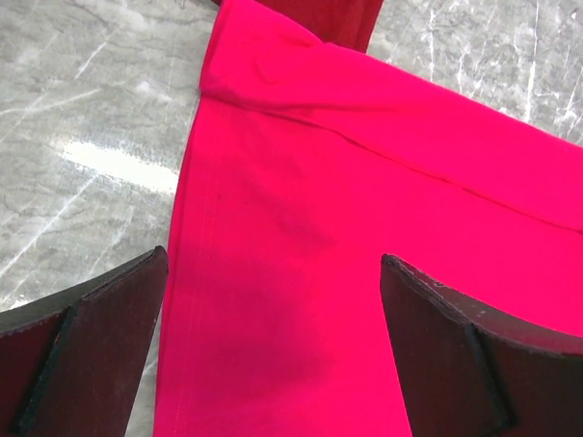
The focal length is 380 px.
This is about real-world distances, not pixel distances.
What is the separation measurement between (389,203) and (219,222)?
5.52 inches

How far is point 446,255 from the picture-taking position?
1.090ft

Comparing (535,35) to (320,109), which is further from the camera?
(535,35)

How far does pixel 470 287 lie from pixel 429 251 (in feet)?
0.191

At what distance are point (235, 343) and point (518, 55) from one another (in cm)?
38.0

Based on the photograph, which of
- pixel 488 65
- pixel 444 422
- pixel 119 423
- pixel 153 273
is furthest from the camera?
pixel 488 65

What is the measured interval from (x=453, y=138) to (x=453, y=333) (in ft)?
0.919

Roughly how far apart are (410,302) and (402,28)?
28.9 cm

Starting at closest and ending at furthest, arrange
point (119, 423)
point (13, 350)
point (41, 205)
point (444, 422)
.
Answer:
point (13, 350), point (444, 422), point (119, 423), point (41, 205)

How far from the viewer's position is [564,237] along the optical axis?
38.7cm

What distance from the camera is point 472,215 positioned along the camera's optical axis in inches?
13.46

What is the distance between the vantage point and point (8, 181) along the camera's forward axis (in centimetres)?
22.1

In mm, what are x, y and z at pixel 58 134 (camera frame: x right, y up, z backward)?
(-145, 52, -230)

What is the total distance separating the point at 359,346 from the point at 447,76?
0.818ft

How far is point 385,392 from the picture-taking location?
0.311 m

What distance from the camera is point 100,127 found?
239 millimetres

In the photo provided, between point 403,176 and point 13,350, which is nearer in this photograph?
point 13,350

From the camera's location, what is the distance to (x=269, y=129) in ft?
0.894

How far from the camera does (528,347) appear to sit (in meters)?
0.060

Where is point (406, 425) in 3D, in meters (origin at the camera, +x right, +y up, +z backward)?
(0.097, -0.176, -0.318)

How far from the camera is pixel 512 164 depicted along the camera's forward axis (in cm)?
35.5

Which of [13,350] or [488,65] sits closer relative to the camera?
[13,350]

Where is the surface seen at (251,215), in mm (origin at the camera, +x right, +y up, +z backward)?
(-29, 2, -271)
